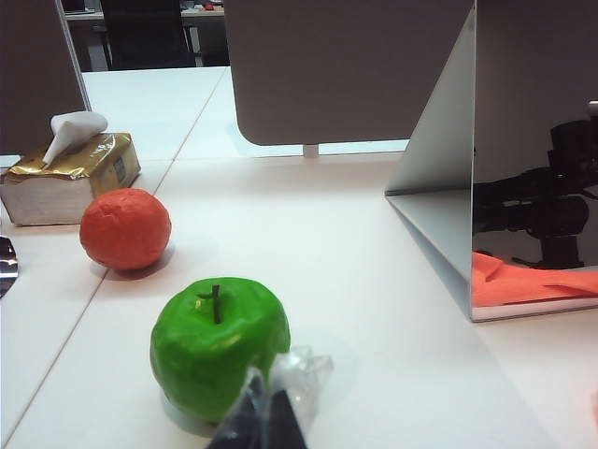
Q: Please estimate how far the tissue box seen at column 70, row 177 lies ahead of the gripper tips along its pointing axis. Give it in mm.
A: 338
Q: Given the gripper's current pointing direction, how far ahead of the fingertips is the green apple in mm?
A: 95
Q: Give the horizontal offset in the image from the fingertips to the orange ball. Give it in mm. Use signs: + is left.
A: +141
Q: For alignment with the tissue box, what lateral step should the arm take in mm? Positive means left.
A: +235
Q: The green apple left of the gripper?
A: yes
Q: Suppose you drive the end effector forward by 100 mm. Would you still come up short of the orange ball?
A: yes
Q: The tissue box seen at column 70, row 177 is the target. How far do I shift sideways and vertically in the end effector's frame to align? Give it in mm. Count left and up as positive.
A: +235, -89
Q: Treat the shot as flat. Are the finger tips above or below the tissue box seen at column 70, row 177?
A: below
